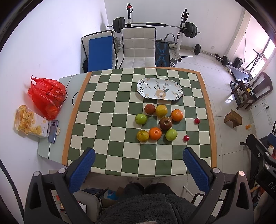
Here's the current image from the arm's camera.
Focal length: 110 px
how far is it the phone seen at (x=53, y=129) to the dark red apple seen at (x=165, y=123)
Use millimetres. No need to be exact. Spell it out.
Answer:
Seven hundred fifteen millimetres.
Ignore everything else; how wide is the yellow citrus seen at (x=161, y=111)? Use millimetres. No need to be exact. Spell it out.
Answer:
Sixty-five millimetres.
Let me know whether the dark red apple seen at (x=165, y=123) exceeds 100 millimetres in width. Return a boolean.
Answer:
False
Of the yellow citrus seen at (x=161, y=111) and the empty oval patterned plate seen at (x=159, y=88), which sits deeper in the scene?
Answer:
The empty oval patterned plate.
